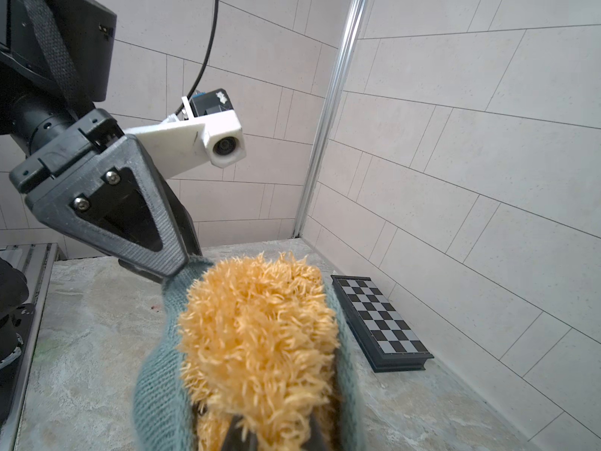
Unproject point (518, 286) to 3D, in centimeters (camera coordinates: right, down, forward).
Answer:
(39.3, 10.7, 51.7)

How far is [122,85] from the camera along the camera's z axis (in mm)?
527

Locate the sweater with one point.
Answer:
(153, 375)

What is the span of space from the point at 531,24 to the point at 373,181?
1.188 feet

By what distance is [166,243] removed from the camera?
0.130m

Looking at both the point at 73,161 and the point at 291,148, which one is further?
the point at 291,148

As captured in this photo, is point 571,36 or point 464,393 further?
point 464,393

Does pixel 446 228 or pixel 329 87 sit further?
pixel 329 87

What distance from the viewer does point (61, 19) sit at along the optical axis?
0.481 feet

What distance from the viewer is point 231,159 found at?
0.700 ft

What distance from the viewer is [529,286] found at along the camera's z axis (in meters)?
0.506

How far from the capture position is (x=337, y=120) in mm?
842

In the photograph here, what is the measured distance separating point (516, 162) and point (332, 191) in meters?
0.445

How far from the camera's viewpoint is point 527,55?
1.679 ft

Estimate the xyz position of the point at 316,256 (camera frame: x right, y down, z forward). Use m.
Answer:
(0.046, 0.101, 0.854)

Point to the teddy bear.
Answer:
(255, 332)

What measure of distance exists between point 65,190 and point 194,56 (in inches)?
23.53

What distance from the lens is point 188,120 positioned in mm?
183

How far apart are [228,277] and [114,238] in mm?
83
